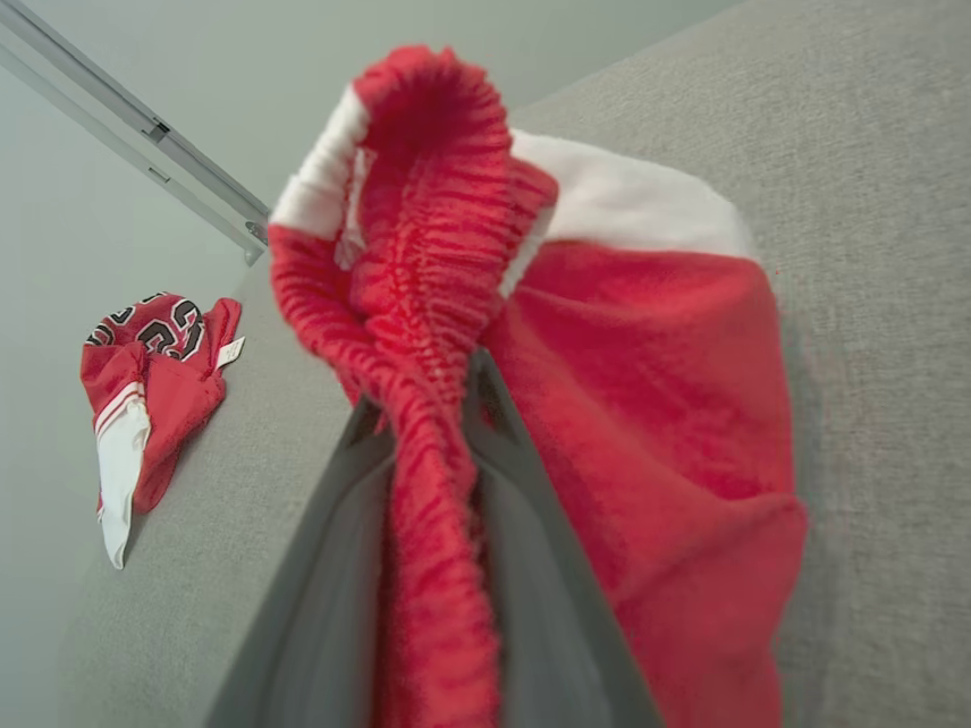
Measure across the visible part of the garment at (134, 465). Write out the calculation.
True size ≈ 24.9 cm
Edge pixels: (115, 566), (168, 294)
Size in pixels = √((168 − 115)² + (566 − 294)²) = 277 px
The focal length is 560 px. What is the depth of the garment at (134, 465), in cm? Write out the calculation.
Depth = focal length × true size / size in pixels = 560 × 24.9 / 277 = 50.3 cm
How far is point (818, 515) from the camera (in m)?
0.15
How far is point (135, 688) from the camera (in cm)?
34.1
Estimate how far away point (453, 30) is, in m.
0.72
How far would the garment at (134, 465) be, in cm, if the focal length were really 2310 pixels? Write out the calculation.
Depth = focal length × true size / size in pixels = 2310 × 24.9 / 277 = 207.6 cm
